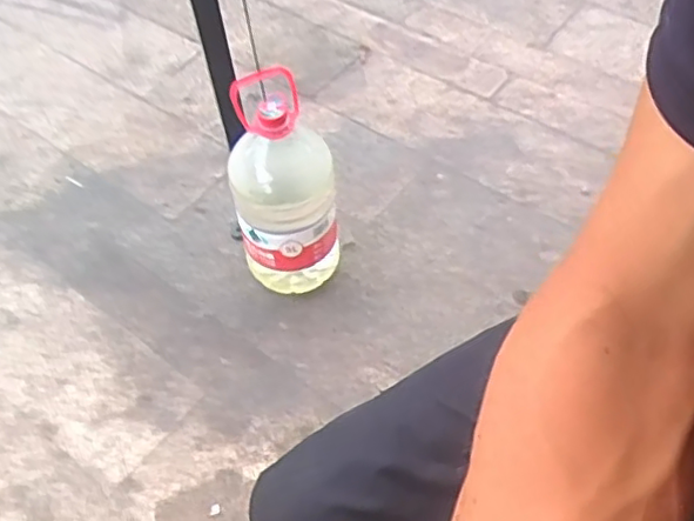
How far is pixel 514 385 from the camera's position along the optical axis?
0.290m

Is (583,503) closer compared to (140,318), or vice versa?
(583,503)

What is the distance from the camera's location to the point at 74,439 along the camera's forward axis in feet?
3.307

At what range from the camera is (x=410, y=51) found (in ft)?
4.983

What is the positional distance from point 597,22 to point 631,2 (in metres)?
0.093

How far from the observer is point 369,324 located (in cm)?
112.8

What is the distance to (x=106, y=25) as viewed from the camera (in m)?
1.412

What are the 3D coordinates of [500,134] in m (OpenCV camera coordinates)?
(0.289, -0.236, 1.363)

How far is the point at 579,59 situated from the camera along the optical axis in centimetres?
147.3

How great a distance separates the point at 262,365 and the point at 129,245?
31.2 centimetres

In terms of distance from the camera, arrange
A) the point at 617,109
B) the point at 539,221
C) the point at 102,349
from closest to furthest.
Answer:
1. the point at 102,349
2. the point at 539,221
3. the point at 617,109

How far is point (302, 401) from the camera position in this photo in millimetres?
1038

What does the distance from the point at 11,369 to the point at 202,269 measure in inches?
12.73

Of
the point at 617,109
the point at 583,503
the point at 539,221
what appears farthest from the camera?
the point at 617,109

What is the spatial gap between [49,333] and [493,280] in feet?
2.296

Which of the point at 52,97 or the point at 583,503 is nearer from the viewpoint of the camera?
the point at 583,503

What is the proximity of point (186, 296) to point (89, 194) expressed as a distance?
0.878ft

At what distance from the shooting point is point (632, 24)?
149.9 centimetres

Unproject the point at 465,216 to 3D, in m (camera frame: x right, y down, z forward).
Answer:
(0.206, -0.075, 1.255)

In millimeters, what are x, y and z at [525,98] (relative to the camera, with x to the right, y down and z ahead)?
(348, -316, 1417)

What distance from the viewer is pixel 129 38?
1404mm

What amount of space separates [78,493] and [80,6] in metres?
0.959

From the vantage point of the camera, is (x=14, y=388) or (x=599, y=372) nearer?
(x=599, y=372)
